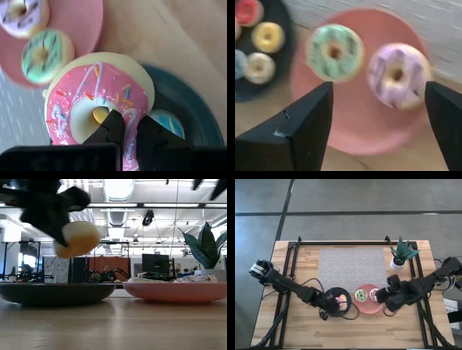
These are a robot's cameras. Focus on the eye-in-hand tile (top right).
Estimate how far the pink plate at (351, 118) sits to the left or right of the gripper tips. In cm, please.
Around 2.7 centimetres left.
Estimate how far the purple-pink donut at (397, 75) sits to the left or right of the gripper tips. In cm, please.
Around 3.5 centimetres right.
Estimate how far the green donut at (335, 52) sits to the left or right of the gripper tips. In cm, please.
Around 4.9 centimetres left.
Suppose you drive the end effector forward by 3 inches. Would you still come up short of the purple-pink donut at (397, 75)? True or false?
true
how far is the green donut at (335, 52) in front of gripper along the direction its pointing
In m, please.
Something like 0.200 metres.
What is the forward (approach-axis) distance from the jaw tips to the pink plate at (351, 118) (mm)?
172 millimetres forward.
